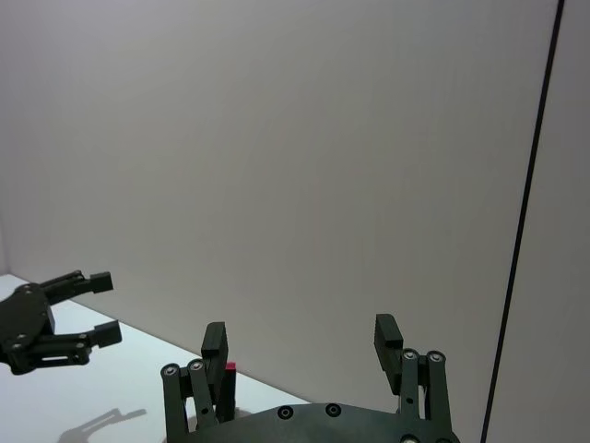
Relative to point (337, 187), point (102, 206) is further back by 218 mm.
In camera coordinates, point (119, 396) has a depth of 456 mm.
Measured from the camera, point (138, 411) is 433 mm away.
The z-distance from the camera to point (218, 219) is 482 mm.
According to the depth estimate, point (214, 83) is 442 mm from the camera.
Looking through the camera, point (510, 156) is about 295 mm away.
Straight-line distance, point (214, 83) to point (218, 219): 170 mm.
